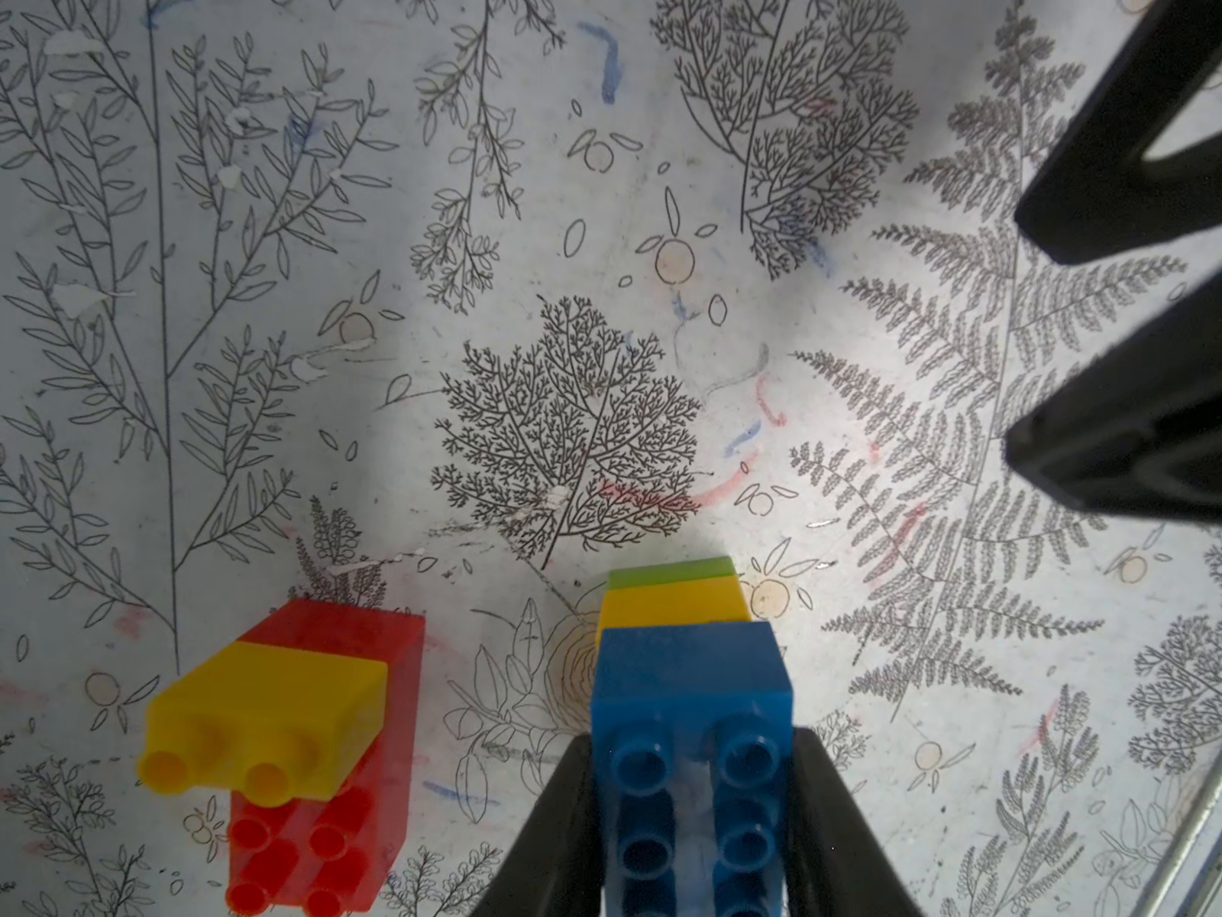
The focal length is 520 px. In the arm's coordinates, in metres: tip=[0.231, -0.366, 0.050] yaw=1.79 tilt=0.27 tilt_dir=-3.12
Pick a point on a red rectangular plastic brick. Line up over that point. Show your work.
Red rectangular plastic brick: pixel (313, 854)
Going straight down, the gripper lands at: (687, 753)
Gap right in the image ≈ -0.085 m
Gap up in the image ≈ -0.037 m
Image right, in the arm's axes = (cos(yaw), sin(yaw)) = (cos(1.79), sin(1.79)) = (-0.217, 0.976)
Image up, in the arm's axes = (-sin(yaw), cos(yaw)) = (-0.976, -0.217)
Move = gap right × image right + gap up × image up = -0.085 × (-0.217, 0.976) + (-0.037) × (-0.976, -0.217) = (0.055, -0.075) m
Target = tip + move = (0.231, -0.366) + (0.055, -0.075) = (0.286, -0.441) m
Distance to move = √(0.055² + (-0.075)²) = 0.093 m
Already lined up (within 0.02 m)? 0.093 ≥ 0.02, so no
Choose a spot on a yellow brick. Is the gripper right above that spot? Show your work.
Yellow brick: pixel (267, 724)
Going straight down, the gripper lands at: (687, 753)
Gap right in the image ≈ -0.074 m
Gap up in the image ≈ 0.008 m
Image right, in the arm's axes = (cos(yaw), sin(yaw)) = (cos(1.79), sin(1.79)) = (-0.217, 0.976)
Image up, in the arm's axes = (-sin(yaw), cos(yaw)) = (-0.976, -0.217)
Move = gap right × image right + gap up × image up = -0.074 × (-0.217, 0.976) + 0.008 × (-0.976, -0.217) = (0.008, -0.074) m
Target = tip + move = (0.231, -0.366) + (0.008, -0.074) = (0.239, -0.440) m
Distance to move = √(0.008² + (-0.074)²) = 0.074 m
Lined up (within 0.02 m)? 0.074 ≥ 0.02, so no
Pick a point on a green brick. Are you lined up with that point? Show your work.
Green brick: pixel (705, 568)
Going straight down, the gripper lands at: (687, 753)
Gap right in the image ≈ 0.006 m
Gap up in the image ≈ 0.019 m
Image right, in the arm's axes = (cos(yaw), sin(yaw)) = (cos(1.79), sin(1.79)) = (-0.217, 0.976)
Image up, in the arm's axes = (-sin(yaw), cos(yaw)) = (-0.976, -0.217)
Move = gap right × image right + gap up × image up = 0.006 × (-0.217, 0.976) + 0.019 × (-0.976, -0.217) = (-0.020, 0.002) m
Target = tip + move = (0.231, -0.366) + (-0.020, 0.002) = (0.211, -0.364) m
Distance to move = √((-0.020)² + 0.002²) = 0.02010 m
Lined up (within 0.02 m)? 0.02010 ≥ 0.02, so no
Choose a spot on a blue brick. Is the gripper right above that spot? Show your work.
Blue brick: pixel (695, 695)
Going straight down, the gripper lands at: (687, 753)
Gap right in the image ≈ 0.000 m
Gap up in the image ≈ 0.020 m
Image right, in the arm's axes = (cos(yaw), sin(yaw)) = (cos(1.79), sin(1.79)) = (-0.217, 0.976)
Image up, in the arm's axes = (-sin(yaw), cos(yaw)) = (-0.976, -0.217)
Move = gap right × image right + gap up × image up = 0.000 × (-0.217, 0.976) + 0.020 × (-0.976, -0.217) = (-0.020, -0.004) m
Target = tip + move = (0.231, -0.366) + (-0.020, -0.004) = (0.211, -0.370) m
Distance to move = √((-0.020)² + (-0.004)²) = 0.02040 m
Lined up (within 0.02 m)? 0.02040 ≥ 0.02, so no
